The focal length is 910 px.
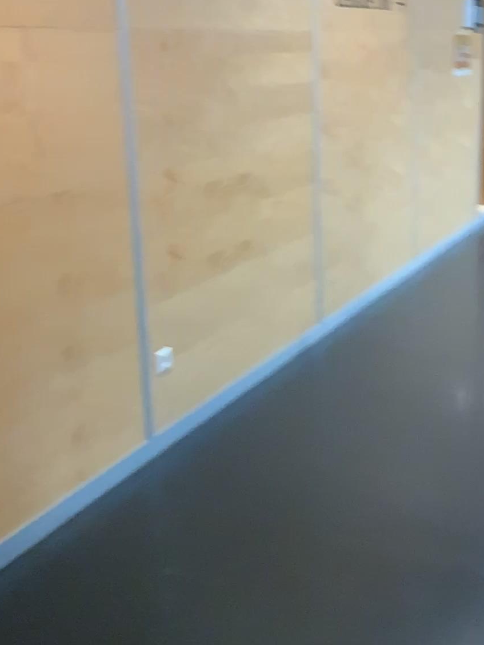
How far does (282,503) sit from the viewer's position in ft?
9.96

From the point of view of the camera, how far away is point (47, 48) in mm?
2736

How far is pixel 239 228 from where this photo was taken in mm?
4050

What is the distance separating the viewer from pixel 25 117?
2.68 m

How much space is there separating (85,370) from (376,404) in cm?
133

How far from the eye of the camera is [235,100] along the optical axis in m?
3.90

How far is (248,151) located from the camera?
405 centimetres

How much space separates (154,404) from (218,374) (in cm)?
52

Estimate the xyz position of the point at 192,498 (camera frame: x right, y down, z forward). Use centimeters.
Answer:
(-17, 59, 308)

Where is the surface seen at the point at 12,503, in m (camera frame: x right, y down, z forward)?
(-0.70, 0.55, 2.81)

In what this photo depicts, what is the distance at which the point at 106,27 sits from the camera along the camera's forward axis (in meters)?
3.01

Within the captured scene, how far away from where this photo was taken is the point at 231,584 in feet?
8.47

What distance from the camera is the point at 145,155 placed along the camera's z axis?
3.30 m

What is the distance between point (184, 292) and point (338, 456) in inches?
34.8

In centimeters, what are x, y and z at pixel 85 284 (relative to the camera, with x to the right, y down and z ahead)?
(-53, -13, 305)
